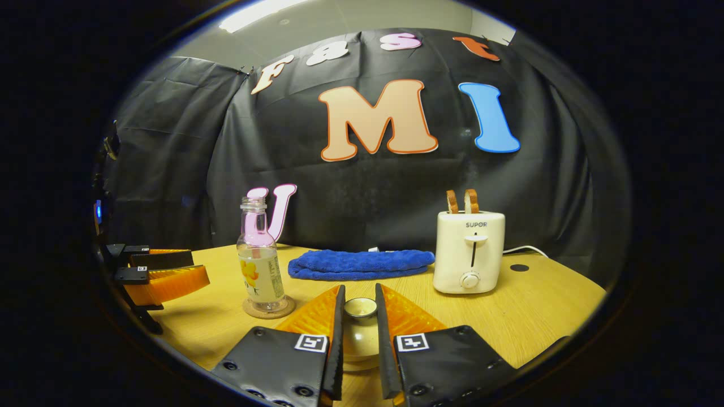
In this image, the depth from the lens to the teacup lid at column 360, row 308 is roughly 115 millimeters.
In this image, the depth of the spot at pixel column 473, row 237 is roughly 256 millimeters.
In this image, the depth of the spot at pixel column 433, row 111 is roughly 482 millimeters.
